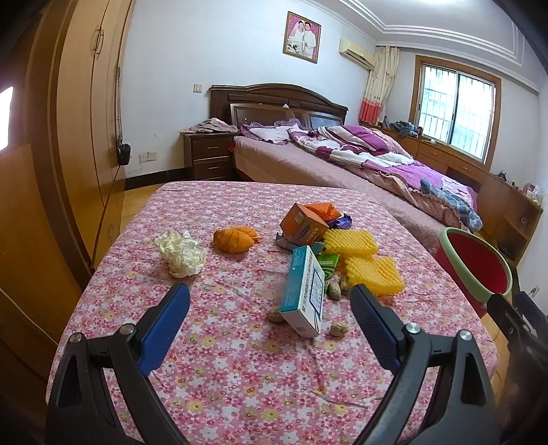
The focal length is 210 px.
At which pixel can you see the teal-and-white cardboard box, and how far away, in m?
(302,291), 0.180 m

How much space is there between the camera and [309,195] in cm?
49.1

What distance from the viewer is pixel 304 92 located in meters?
2.27

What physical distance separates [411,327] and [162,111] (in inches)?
85.72

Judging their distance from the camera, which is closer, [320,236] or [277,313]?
[277,313]

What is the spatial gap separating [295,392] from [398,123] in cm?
363.4

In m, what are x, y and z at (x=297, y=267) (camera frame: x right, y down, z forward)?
(0.026, 0.042, 0.209)

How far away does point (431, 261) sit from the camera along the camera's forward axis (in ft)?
0.97

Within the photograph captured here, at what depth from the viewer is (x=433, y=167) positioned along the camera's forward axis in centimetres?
227.9

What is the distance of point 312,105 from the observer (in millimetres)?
2425

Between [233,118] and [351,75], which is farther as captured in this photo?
[351,75]

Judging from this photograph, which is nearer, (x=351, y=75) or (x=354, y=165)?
(x=354, y=165)

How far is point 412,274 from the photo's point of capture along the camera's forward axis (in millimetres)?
273

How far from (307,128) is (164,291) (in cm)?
255.5

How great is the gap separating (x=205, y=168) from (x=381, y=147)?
159.4 centimetres

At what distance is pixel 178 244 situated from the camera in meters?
0.25

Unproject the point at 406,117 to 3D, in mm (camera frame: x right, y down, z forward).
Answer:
(2286, -1857, 2688)

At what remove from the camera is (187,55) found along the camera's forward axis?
1.39 metres
